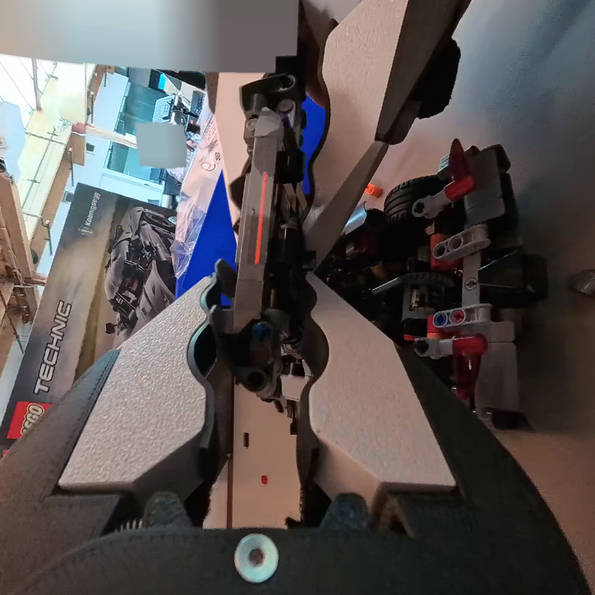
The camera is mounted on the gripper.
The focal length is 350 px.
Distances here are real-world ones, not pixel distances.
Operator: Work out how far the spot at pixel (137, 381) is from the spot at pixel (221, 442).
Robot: Estimated: 0.409 metres.
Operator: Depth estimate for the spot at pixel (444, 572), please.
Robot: Its depth is about 0.048 metres.
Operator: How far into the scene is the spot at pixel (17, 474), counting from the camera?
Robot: Around 0.057 metres.
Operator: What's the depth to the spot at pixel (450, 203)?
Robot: The depth is 0.164 metres.
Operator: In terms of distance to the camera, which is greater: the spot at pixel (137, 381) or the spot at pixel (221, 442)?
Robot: The spot at pixel (221, 442) is more distant.
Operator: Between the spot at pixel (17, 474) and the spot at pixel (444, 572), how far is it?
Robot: My estimate is 0.071 metres.
